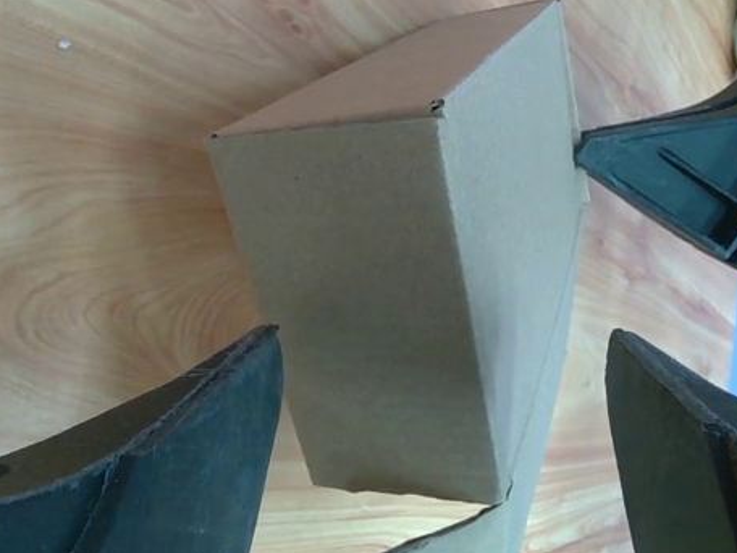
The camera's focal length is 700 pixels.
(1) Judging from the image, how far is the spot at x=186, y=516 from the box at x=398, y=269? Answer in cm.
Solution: The distance is about 6.4 cm.
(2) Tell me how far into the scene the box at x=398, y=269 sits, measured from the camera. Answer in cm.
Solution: That's 14.3 cm.
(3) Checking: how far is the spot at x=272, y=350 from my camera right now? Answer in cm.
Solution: Its depth is about 14.0 cm.
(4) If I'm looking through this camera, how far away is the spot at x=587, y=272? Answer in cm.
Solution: Estimated at 42.3 cm.
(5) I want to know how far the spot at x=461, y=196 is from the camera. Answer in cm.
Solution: The camera is 13.6 cm from the spot at x=461, y=196.
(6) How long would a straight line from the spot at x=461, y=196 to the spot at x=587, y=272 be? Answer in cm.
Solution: About 31.1 cm, straight-line.
